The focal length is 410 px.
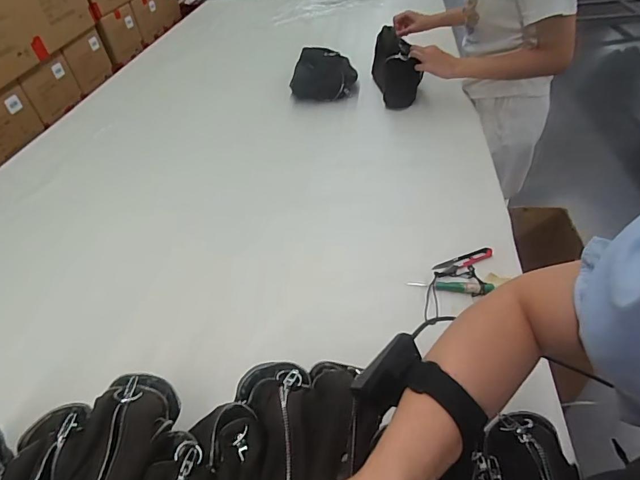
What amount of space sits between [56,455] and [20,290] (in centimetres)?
48.1

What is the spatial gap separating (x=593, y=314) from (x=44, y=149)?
4.140 ft

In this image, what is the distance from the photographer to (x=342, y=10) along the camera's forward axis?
6.925 ft

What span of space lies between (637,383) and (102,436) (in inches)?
17.48

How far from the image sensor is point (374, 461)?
0.29 meters

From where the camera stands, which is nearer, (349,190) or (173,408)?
(173,408)

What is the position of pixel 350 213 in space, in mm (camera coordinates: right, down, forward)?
(63, -55, 854)

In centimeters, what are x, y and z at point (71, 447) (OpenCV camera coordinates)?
(-24.1, 20.1, 40.3)

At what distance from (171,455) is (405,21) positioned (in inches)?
50.80

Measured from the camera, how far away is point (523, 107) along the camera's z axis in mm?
1079

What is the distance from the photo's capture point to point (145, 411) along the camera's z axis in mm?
432

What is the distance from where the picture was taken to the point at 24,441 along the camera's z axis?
424 mm

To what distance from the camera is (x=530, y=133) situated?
114.6 cm

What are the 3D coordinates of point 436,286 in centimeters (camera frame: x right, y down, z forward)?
(18.8, 7.4, 67.2)

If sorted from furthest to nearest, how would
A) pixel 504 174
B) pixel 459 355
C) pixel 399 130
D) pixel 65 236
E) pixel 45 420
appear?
pixel 504 174 → pixel 399 130 → pixel 65 236 → pixel 45 420 → pixel 459 355

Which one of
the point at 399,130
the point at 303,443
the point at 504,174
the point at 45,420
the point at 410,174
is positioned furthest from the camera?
the point at 504,174

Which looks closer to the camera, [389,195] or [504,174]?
[389,195]

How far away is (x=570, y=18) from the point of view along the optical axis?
34.06 inches

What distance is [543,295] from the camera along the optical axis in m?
0.34

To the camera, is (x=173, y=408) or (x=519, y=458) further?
(x=173, y=408)

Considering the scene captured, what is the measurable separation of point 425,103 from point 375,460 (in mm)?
1072

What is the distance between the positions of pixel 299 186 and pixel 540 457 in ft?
2.21

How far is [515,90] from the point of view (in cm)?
106.1
